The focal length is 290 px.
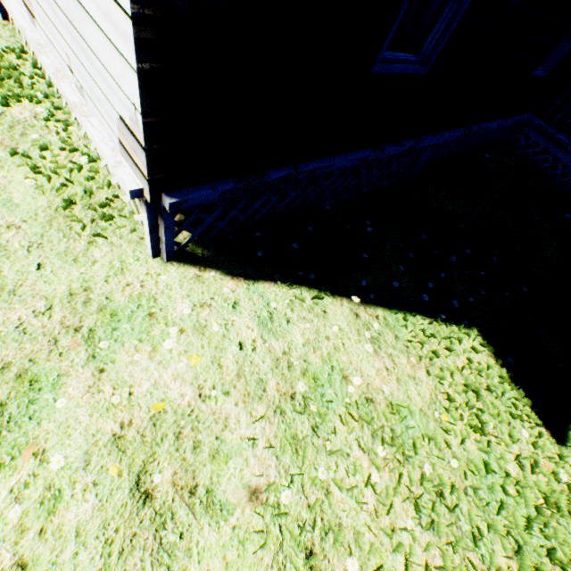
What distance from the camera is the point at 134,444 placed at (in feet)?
6.66

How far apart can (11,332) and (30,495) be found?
125 centimetres

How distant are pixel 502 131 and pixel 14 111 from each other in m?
10.4

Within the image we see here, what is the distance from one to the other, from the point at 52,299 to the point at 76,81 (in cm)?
194

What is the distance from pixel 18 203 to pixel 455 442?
16.3ft

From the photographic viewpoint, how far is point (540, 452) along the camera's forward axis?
3.04 m

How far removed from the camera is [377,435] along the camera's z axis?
2576mm

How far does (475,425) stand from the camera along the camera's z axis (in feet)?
8.91

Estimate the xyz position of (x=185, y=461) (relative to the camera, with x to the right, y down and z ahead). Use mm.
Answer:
(-726, 1275, 2066)

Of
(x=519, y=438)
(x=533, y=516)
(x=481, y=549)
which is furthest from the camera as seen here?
(x=519, y=438)

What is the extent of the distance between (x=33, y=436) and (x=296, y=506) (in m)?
1.88

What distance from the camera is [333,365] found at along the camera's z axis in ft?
9.21

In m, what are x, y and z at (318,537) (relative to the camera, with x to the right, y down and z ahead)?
(0.24, 1.82, 2.06)

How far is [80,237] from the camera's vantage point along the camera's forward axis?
289cm

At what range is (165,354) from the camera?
2.44 metres

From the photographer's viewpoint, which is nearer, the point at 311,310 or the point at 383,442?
the point at 383,442

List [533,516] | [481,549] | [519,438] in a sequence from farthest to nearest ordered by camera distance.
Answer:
[519,438] > [533,516] > [481,549]

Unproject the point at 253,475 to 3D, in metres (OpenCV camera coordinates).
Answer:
(-0.24, 1.41, 2.12)

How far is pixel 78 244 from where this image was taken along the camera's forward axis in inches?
112

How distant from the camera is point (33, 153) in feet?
10.7

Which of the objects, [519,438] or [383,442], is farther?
[519,438]

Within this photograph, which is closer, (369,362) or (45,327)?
(45,327)

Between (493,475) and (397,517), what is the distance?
1.18 metres
